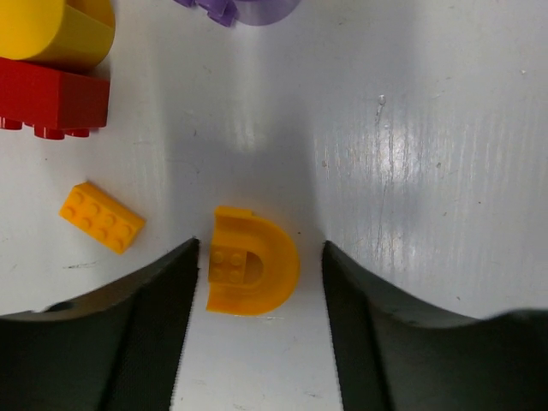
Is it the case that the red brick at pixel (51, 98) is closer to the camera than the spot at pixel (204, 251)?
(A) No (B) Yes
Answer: B
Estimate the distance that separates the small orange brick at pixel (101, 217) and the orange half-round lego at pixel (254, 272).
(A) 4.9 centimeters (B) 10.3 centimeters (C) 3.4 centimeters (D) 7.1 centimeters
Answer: D
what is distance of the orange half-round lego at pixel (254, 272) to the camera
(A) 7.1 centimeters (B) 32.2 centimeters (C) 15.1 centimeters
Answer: C
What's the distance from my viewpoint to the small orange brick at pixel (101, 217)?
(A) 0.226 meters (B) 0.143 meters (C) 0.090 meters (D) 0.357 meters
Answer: B
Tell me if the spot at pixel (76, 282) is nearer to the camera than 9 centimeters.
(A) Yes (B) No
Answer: B
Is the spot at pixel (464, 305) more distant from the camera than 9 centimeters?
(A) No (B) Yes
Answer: B
